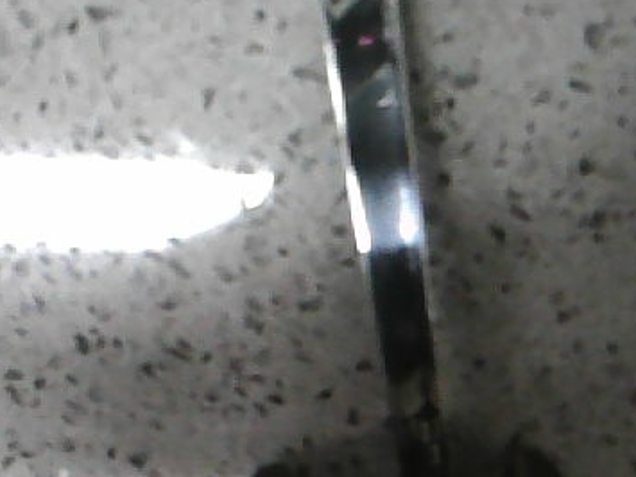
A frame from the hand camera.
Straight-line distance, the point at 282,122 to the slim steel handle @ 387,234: 1.8cm.
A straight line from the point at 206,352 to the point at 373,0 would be 4.9cm long.
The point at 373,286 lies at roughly 11.0cm from the camera.
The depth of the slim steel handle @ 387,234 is 10.8cm.
